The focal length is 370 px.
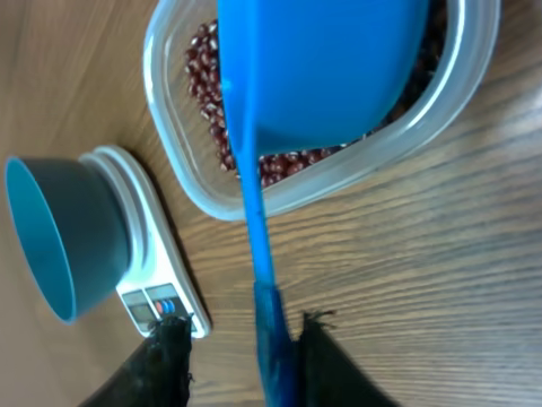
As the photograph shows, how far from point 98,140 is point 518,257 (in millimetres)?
423

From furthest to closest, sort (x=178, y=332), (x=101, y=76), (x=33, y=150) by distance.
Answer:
(x=33, y=150) > (x=101, y=76) > (x=178, y=332)

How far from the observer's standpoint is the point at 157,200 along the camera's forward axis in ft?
1.157

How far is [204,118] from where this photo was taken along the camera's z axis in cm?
20.8

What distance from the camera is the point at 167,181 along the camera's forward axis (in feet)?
1.143

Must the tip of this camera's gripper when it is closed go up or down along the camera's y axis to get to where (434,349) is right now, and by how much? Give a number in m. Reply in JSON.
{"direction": "down", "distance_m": 0.047}

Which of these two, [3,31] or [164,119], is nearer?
[164,119]

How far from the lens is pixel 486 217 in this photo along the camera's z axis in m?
0.175

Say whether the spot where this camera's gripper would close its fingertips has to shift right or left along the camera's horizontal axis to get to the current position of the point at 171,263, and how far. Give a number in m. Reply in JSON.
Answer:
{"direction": "left", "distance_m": 0.089}

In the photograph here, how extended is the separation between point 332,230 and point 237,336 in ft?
0.533

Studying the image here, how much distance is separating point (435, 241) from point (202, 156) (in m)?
0.132

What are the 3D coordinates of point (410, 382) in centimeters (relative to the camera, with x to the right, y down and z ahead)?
(8.4, 10.8, 22.5)

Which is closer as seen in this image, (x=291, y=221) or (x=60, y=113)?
(x=291, y=221)

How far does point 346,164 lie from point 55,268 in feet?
1.272

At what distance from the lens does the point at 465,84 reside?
10.5cm

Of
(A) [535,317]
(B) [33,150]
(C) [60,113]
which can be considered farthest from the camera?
(B) [33,150]

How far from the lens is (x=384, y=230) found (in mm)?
211

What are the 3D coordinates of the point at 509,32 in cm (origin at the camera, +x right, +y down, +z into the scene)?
(9.6, -6.9, 15.1)

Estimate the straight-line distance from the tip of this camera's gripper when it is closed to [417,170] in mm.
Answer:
134

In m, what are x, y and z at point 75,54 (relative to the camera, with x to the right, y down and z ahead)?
(-0.232, -0.176, 0.417)

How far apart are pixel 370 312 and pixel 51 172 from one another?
279 millimetres

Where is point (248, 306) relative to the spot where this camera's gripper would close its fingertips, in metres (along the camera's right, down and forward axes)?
(-0.013, 0.054, 0.218)

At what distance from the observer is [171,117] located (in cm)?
20.1

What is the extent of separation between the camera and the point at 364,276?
8.95 inches

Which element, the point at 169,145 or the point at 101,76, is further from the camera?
the point at 101,76

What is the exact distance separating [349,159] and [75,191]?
26.2cm

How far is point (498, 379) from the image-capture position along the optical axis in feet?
0.623
